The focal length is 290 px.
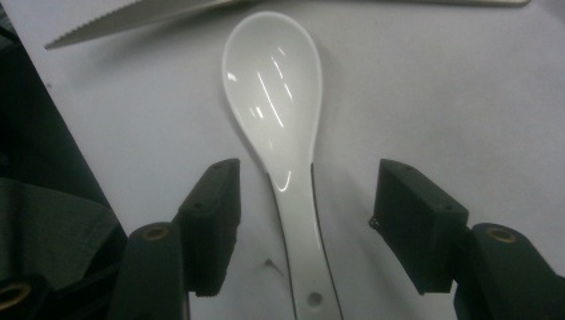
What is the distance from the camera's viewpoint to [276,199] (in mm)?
127

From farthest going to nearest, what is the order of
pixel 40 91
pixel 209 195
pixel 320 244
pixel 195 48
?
1. pixel 40 91
2. pixel 195 48
3. pixel 320 244
4. pixel 209 195

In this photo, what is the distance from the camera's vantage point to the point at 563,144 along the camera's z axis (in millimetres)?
120

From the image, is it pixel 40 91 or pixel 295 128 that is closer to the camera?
pixel 295 128

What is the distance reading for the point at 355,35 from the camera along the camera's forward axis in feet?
0.467

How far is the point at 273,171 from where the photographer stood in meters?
0.129

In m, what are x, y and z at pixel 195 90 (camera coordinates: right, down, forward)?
(-0.043, -0.036, 0.146)

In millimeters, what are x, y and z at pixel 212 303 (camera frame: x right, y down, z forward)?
(-29, 61, 123)

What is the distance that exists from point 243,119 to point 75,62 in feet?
0.342

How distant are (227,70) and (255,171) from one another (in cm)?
5.1

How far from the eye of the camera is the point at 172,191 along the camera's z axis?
0.445 feet

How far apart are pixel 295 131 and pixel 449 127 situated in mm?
68

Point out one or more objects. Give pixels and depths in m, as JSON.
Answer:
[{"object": "glossy white ceramic spoon", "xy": [280, 114], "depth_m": 0.131}]

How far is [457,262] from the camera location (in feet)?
0.221

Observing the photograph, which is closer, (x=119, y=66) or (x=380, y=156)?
(x=380, y=156)

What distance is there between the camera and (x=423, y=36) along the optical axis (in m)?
0.138

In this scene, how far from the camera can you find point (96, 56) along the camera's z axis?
15.7 centimetres

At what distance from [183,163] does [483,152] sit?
0.440ft
